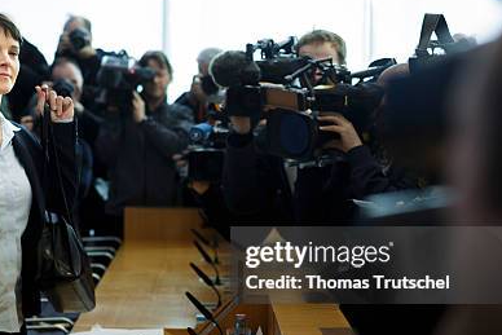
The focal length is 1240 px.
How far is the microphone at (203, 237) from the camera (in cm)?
669.9
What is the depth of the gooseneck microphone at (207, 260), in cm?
551.6
